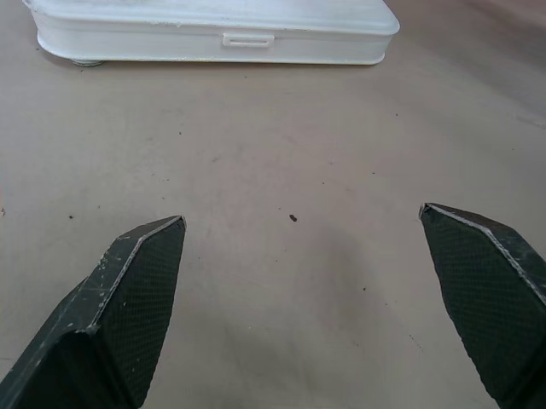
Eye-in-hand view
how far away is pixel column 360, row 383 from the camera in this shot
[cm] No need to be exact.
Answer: 11
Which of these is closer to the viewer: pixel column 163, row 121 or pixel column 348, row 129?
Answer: pixel column 163, row 121
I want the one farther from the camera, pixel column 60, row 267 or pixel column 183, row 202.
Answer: pixel column 183, row 202
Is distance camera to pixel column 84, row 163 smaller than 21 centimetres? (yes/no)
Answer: Yes
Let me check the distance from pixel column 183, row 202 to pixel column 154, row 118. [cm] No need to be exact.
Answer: 5
